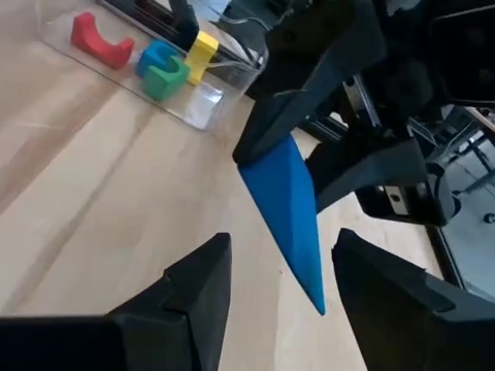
Projected onto the approach axis, the distance from the fingertips to the blue block at [158, 53] comes to 0.326 m.
Measured at the fingertips, my distance to the yellow block at [205, 44] is 0.386 m.
The lateral correction needed for the red block at [111, 55] is to the left.
